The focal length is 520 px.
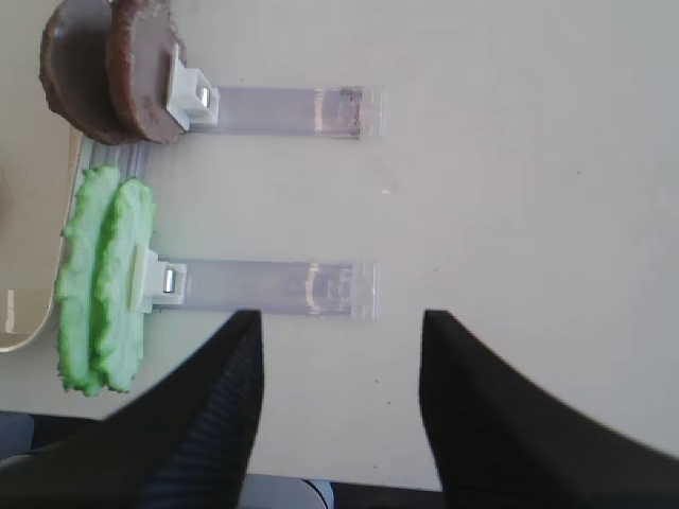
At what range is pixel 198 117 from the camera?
14.18 inches

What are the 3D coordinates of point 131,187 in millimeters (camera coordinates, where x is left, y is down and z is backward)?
(116, -28, -285)

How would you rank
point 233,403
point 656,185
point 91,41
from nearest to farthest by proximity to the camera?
1. point 233,403
2. point 91,41
3. point 656,185

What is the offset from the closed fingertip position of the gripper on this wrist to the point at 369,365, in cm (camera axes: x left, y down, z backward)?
(-1.7, 4.8, -21.0)

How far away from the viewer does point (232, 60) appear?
0.38 metres

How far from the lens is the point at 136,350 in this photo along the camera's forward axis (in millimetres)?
311

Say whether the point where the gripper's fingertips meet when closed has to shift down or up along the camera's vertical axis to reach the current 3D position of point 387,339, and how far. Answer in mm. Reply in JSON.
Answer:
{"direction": "down", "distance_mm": 32}

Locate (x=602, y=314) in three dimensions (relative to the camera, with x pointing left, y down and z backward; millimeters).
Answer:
(-163, 48, -329)

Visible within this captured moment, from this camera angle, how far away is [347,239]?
0.35 metres

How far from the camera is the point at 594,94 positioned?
1.178ft

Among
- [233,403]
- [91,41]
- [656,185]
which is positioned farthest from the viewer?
[656,185]

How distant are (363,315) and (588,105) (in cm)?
21.1

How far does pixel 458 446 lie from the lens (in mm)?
91

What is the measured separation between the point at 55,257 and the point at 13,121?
0.11 metres

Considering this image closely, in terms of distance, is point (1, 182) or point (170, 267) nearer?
point (170, 267)

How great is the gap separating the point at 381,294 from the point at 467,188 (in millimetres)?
93

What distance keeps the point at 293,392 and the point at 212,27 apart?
268mm

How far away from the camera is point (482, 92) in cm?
36.3

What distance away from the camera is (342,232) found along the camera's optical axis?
0.35m

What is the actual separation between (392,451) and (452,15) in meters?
0.30

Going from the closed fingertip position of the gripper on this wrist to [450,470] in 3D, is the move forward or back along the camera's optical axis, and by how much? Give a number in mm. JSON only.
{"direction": "back", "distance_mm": 22}

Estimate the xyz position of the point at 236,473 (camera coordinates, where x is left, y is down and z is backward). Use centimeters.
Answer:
(2.0, 4.4, -9.8)

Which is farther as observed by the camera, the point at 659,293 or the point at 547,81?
the point at 547,81

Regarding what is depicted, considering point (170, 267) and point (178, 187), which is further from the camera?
point (178, 187)

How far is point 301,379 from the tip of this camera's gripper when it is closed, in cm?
21.9

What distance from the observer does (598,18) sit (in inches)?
14.60

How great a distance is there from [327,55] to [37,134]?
21.4 centimetres
